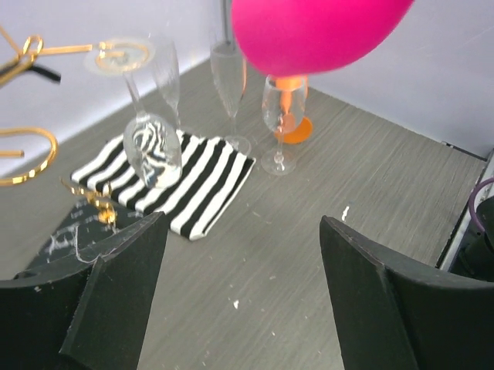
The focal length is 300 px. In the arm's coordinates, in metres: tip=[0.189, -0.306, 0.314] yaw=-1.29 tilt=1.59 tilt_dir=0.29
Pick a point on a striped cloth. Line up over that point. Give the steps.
Striped cloth: at (214, 171)
Where the gripper would land: (249, 356)
Offset right in the picture ≈ -0.064 m
Offset up in the picture ≈ 0.304 m
Picture right, in the arm's axes = (cos(yaw), sin(yaw)) = (cos(-1.29), sin(-1.29)) = (0.277, -0.961)
Picture up, in the arm's axes = (-sin(yaw), cos(yaw)) = (0.961, 0.277)
Move = offset right × picture right + offset up × picture up = -0.064 × (0.277, -0.961) + 0.304 × (0.961, 0.277) = (0.274, 0.146) m
Target = tip + move = (0.189, -0.306) + (0.274, 0.146) = (0.463, -0.160) m
Length of the move = √(0.274² + 0.146²) = 0.310 m
Lined up to begin with (within 0.02 m)? 0.310 ≥ 0.02, so no
